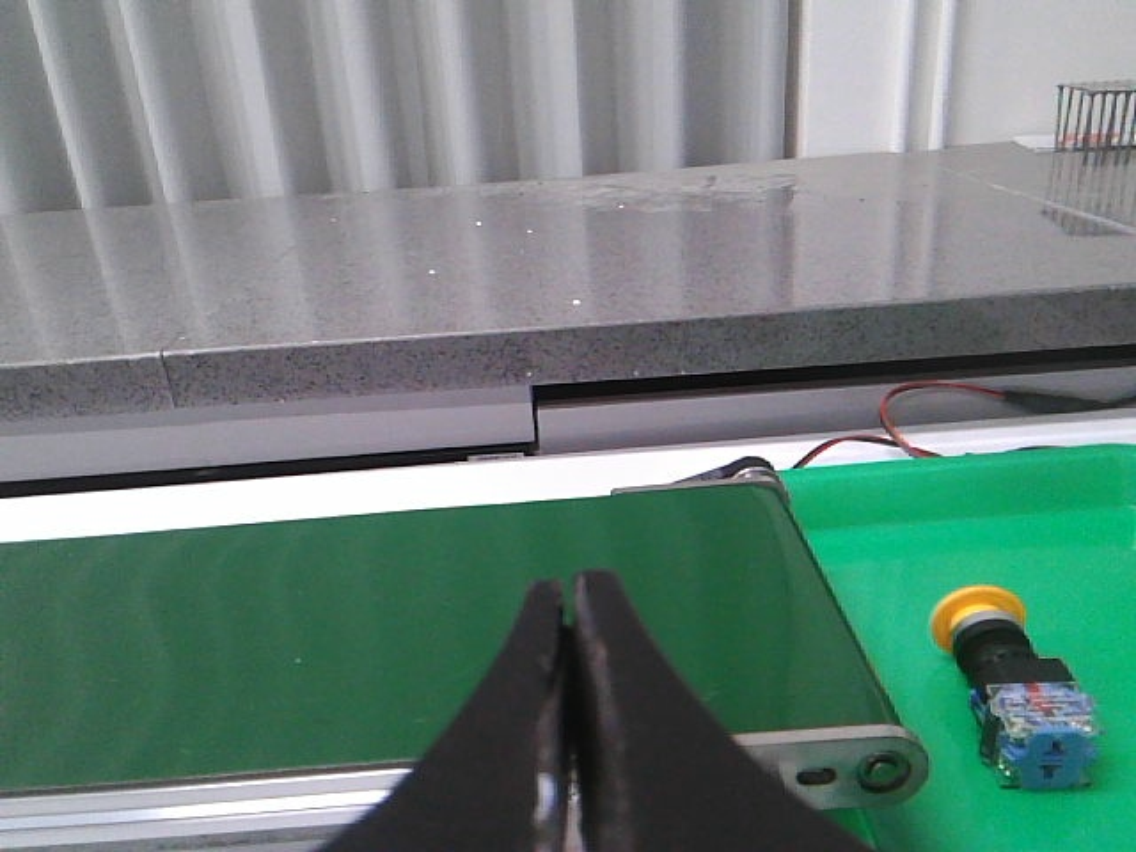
Looking at the button, how wide is it, in centimeters? A rough figure will do. Just the number. Answer: 4
How long is the button, measured along its longest visible side, in centimeters? A rough figure will do. Just the number. Answer: 8
What's the camera's distance to the bright green tray, in centimeters? A rough figure will do. Just the number. Answer: 48
Estimate how far from the lens the button is. I need it in centimeters. A rough figure will do. Just the number. Answer: 32
Please compute the straight-line distance between the green conveyor belt at (355, 622) and the button at (1003, 684). I need it in centimeters. A rough figure will do. Just the number. Answer: 24
